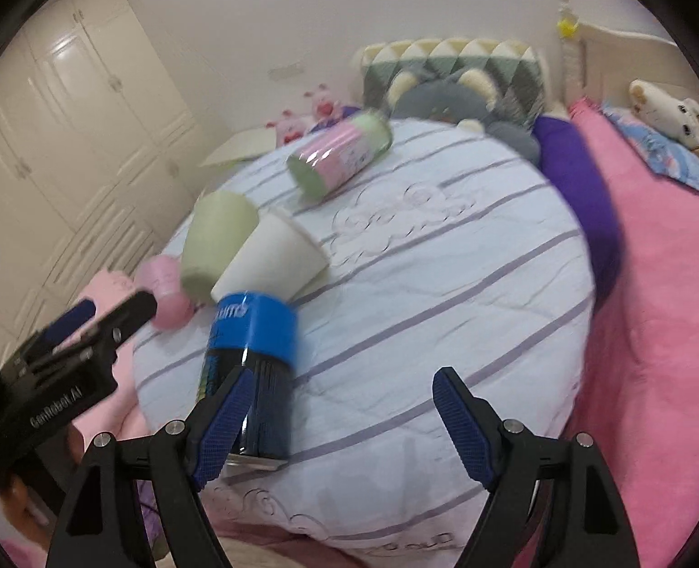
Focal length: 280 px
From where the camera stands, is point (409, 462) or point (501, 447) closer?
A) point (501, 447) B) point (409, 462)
A) point (501, 447)
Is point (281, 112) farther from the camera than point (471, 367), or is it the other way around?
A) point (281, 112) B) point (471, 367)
A) point (281, 112)
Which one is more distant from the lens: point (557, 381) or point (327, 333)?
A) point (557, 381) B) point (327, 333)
B) point (327, 333)
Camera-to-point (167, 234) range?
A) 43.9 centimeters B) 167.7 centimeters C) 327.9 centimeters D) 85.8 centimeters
B) 167.7 centimeters
